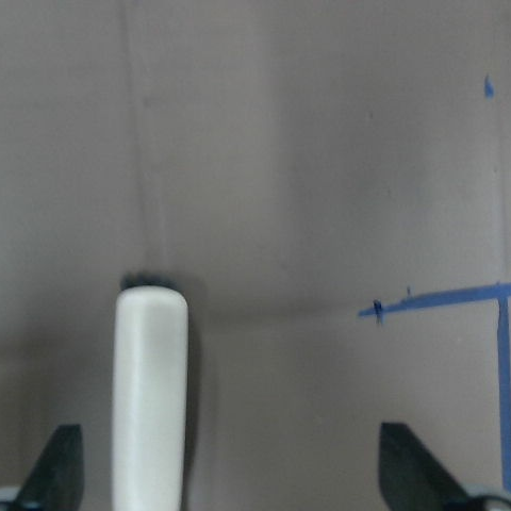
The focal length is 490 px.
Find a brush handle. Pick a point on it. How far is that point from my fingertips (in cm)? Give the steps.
Where the fingertips would meet: at (234, 434), depth ≈ 16.0 cm
Brush handle: at (149, 356), depth ≈ 26.5 cm
Forward = object depth - fingertip depth = 26.5 - 16.0 = 10.5 cm
Right of the fingertips ≈ -3.8 cm
Down from the fingertips ≈ -0.5 cm
Total distance = √(forward² + right² + down²) = √(10.5² + (-3.8)² + (-0.5)²) = 11.2 cm
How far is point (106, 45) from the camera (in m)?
0.304
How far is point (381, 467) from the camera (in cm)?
14.6
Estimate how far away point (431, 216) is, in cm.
34.7
